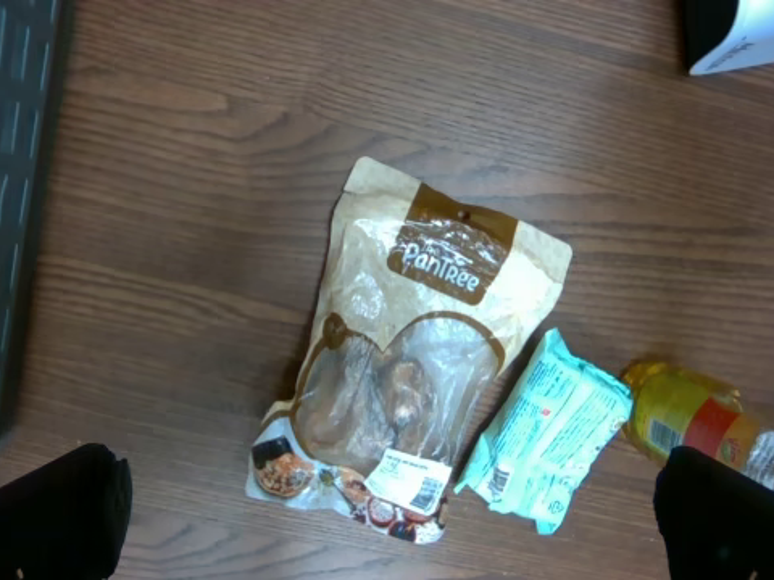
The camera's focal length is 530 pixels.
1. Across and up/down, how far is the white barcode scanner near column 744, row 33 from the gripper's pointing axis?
20.9cm right; 7.5cm up
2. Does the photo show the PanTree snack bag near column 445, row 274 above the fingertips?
yes
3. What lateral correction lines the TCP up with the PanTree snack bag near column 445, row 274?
4.4cm right
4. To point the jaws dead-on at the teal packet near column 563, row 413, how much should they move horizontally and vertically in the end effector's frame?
12.1cm right; 14.6cm down
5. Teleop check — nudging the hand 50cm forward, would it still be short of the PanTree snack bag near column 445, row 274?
no
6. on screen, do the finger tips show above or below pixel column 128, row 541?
above
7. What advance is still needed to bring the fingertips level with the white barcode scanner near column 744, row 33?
approximately 25.9cm
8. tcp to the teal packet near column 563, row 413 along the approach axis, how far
approximately 19.7cm
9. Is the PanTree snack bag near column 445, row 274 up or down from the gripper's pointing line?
down
